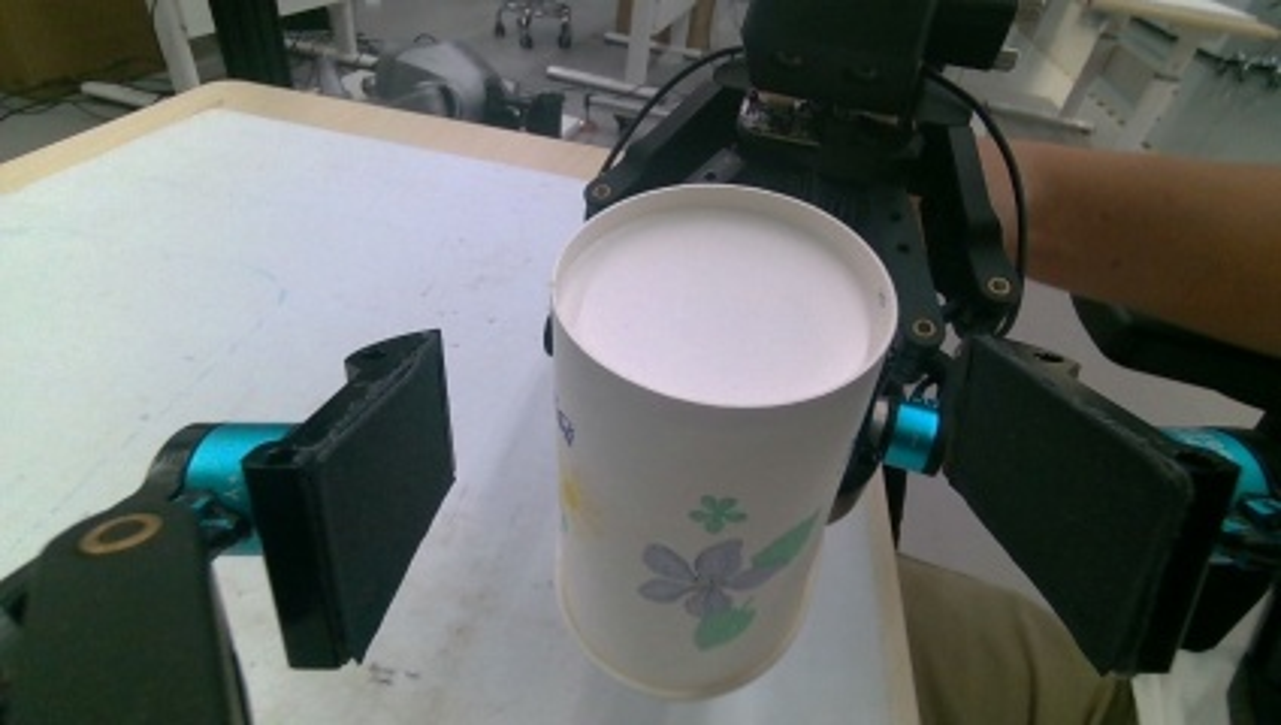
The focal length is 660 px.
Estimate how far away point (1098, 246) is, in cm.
27.6
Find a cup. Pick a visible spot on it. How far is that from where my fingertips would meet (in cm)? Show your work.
Where the fingertips would meet: pixel (696, 405), depth ≈ 11.4 cm
Cup: pixel (711, 454), depth ≈ 9.7 cm
Ahead = object depth − fingertip depth = 9.7 − 11.4 = -1.7 cm
Right of the fingertips ≈ 0.1 cm
Down from the fingertips ≈ 0.6 cm
Total distance = √(ahead² + right² + down²) = √((-1.7)² + 0.1² + 0.6²) = 1.8 cm
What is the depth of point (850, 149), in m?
0.172
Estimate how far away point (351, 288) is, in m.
0.359
